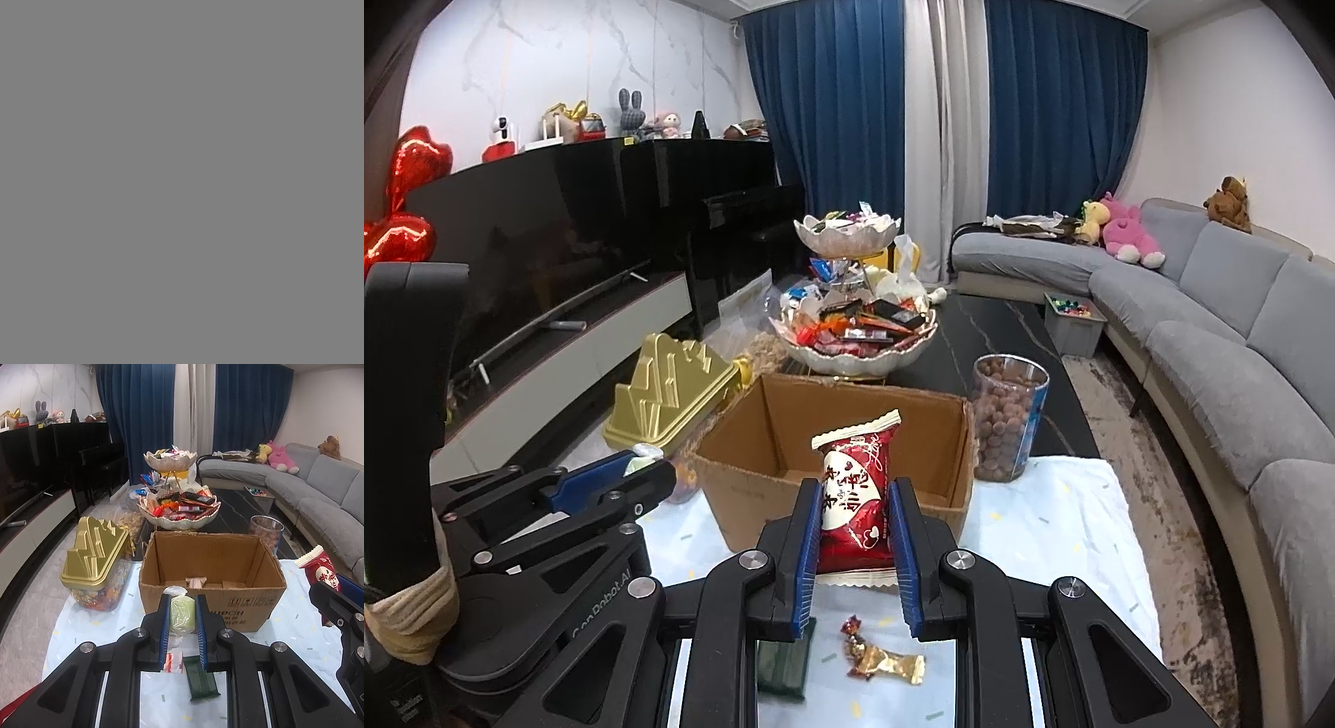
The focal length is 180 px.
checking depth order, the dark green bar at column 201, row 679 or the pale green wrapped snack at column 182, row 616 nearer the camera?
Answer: the pale green wrapped snack
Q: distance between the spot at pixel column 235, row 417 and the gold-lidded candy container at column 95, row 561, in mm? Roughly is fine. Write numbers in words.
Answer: two thousand seven hundred six millimetres
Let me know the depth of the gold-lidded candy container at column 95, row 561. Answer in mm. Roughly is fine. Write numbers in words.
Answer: three hundred twenty-three millimetres
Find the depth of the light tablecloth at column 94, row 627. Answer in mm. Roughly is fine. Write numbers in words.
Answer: three hundred twenty-seven millimetres
